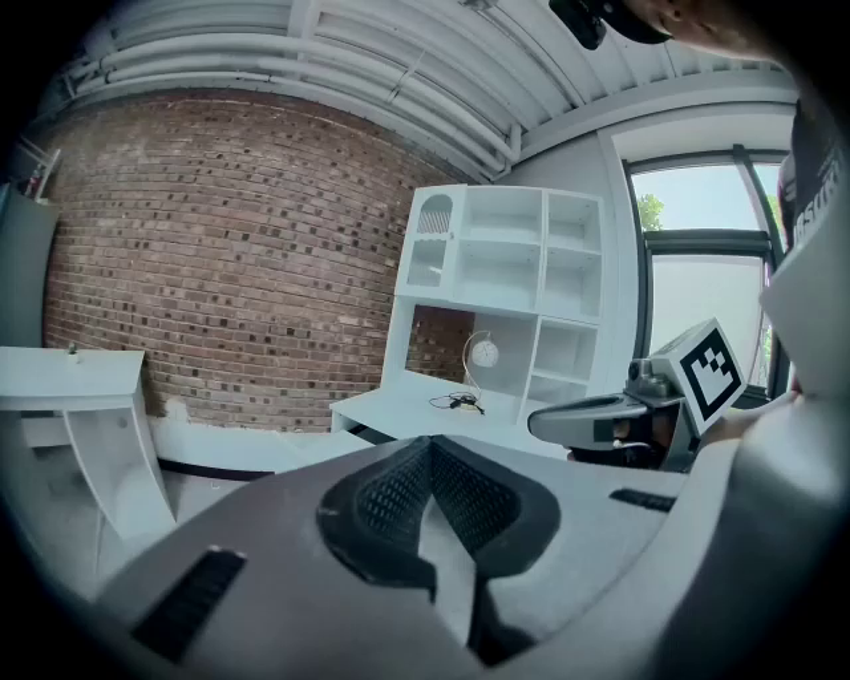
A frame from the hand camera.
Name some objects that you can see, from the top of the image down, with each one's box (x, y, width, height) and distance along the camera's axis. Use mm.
white hutch shelf: [332, 185, 274, 269]; 1038 mm
white desk lamp: [462, 331, 37, 73]; 947 mm
white desk: [331, 371, 235, 87]; 840 mm
black cable: [429, 392, 56, 24]; 1035 mm

